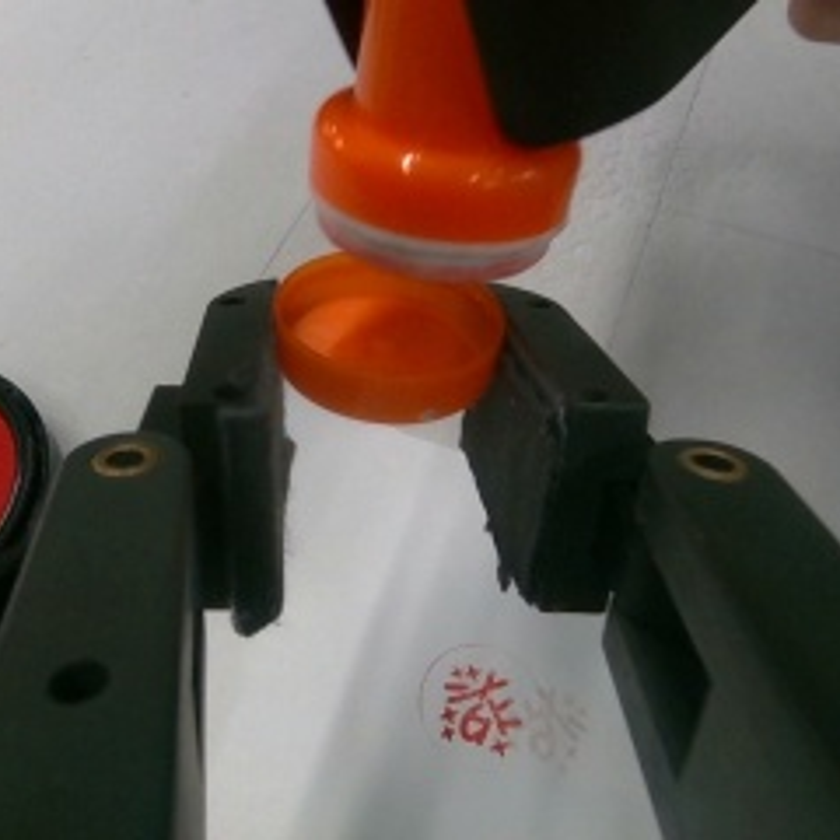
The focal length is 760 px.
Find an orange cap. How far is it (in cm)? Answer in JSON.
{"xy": [383, 372], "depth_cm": 9.4}
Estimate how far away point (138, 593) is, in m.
0.062
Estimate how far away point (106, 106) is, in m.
0.250
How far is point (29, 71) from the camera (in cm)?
26.1
